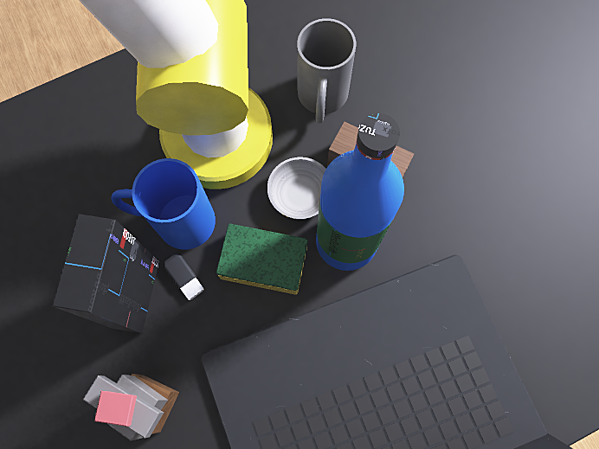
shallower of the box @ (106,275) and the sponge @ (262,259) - The box.
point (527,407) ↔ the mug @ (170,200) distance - 48.2 cm.
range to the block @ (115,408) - 52.7 cm.
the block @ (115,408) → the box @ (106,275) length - 12.4 cm.
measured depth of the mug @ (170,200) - 71.6 cm.
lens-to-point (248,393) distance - 64.3 cm.
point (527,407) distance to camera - 63.9 cm.
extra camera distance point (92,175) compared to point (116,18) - 29.2 cm.
